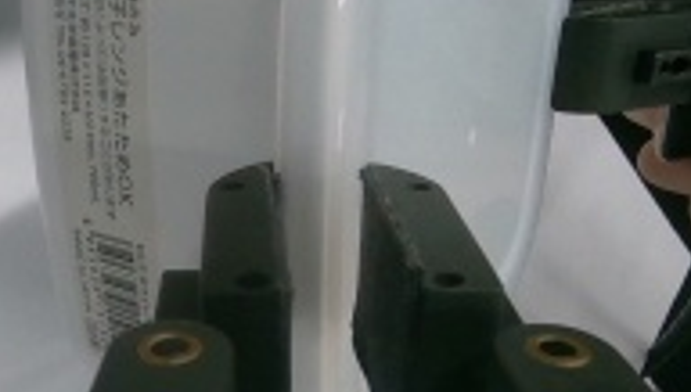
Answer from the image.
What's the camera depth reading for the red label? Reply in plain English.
No red label in view, so I can't say.

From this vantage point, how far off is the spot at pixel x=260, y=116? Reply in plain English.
From the lens, the spot at pixel x=260, y=116 is about 12.8cm away.

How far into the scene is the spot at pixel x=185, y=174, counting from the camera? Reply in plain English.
From where the picture was taken, the spot at pixel x=185, y=174 is about 14.4cm away.

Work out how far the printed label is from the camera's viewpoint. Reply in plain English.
The printed label is at a depth of 15.4cm.

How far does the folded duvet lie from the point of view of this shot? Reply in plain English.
I don't see any folded duvet in this image.

